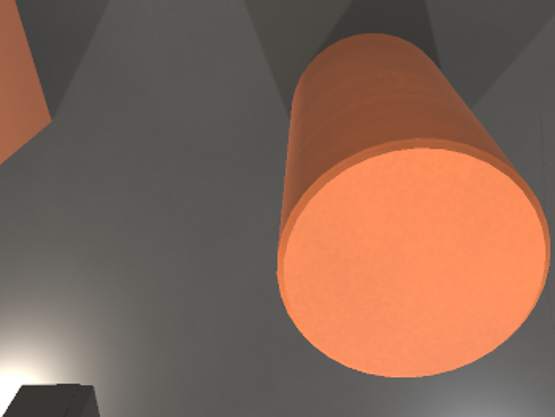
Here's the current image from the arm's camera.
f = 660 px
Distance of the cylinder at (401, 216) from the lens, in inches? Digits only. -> 3.6
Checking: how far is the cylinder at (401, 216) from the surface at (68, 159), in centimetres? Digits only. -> 11.5
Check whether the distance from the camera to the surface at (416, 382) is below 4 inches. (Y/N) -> N
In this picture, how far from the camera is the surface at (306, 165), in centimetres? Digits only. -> 10.0
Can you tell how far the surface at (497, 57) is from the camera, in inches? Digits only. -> 6.4
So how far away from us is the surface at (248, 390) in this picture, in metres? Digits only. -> 0.209
